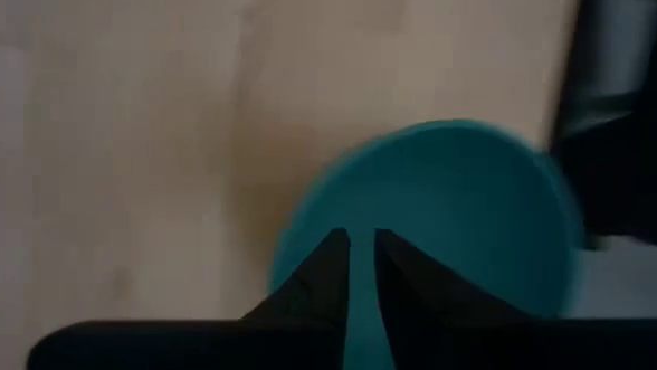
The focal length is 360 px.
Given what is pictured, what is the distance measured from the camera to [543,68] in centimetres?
23.9

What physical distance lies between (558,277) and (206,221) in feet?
0.583

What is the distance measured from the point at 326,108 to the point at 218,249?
9.6 centimetres

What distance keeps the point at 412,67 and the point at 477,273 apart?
12.2 cm

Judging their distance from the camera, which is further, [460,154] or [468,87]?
[468,87]

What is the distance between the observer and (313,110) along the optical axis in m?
0.196

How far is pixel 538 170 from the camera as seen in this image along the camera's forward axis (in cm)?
15.8

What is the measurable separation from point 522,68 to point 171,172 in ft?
0.731

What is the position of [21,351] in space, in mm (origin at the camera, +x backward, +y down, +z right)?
(-172, 80, -147)

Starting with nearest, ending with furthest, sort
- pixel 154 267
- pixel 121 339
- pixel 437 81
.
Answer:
pixel 121 339, pixel 154 267, pixel 437 81

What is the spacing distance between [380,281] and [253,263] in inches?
4.71

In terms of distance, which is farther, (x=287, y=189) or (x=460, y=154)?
(x=287, y=189)

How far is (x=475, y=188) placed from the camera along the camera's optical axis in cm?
18.3

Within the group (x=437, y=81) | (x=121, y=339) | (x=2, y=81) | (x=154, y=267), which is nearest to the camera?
(x=121, y=339)

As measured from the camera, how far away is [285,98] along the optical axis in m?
0.190

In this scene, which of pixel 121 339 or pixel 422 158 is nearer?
pixel 121 339

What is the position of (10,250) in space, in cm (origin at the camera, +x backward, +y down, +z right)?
(-16.3, 3.0, -14.4)

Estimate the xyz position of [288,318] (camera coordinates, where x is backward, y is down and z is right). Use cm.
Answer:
(-5.7, 2.1, -0.6)

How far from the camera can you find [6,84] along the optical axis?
15.1cm

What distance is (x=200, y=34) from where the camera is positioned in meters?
0.171

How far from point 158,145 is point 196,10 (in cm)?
6.6

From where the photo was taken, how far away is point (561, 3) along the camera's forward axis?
0.767ft

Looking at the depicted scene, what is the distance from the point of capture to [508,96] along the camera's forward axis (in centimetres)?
23.5
